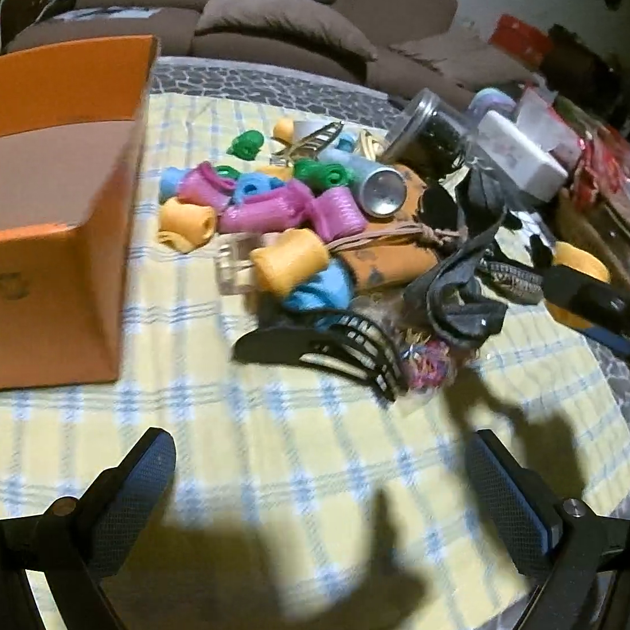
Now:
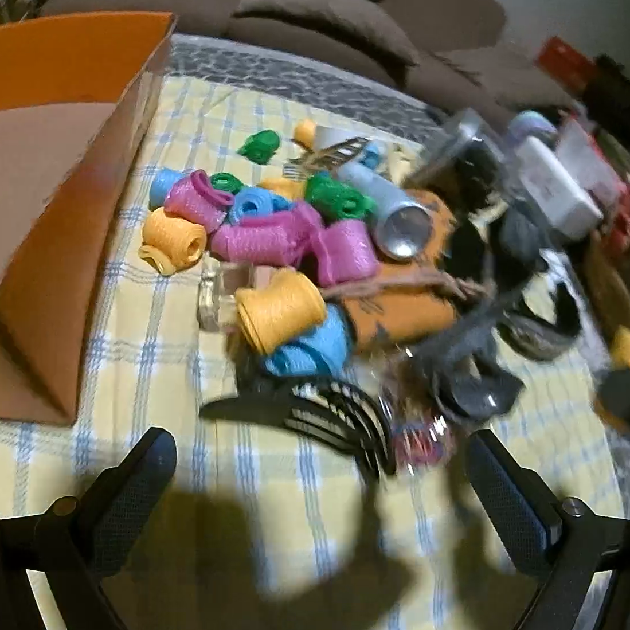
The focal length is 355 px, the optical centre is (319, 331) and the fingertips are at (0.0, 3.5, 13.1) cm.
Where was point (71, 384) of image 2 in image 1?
[114, 344]
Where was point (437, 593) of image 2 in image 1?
[466, 507]
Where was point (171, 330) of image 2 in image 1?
[196, 294]
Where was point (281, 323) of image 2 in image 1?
[294, 266]
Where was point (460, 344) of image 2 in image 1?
[446, 277]
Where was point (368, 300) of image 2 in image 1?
[361, 250]
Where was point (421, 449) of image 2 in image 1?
[427, 371]
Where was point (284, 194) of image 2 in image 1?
[277, 176]
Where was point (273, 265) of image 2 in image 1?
[277, 231]
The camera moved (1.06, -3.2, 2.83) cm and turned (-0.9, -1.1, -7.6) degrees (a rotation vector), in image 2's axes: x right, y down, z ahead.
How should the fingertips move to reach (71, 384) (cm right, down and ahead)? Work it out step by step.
Match in image 1: (114, 344)
Lens distortion: too large to triangulate
Depth ≈ 11.7 cm
Right of the camera ≈ -10.0 cm
Down from the camera ≈ 2.2 cm
From the fingertips = (right, down, depth) − fingertips = (-10.0, 2.2, 11.7) − (0.0, 3.5, 13.1) = (-10.0, -1.3, -1.4) cm
Between the fingers? no
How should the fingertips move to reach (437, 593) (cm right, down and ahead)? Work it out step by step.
Match in image 1: (466, 507)
Lens distortion: too large to triangulate
Depth ≈ 14.3 cm
Right of the camera ≈ 6.2 cm
Down from the camera ≈ 14.0 cm
From the fingertips = (right, down, depth) − fingertips = (6.2, 14.0, 14.3) − (0.0, 3.5, 13.1) = (6.2, 10.5, 1.2) cm
Between the fingers? no
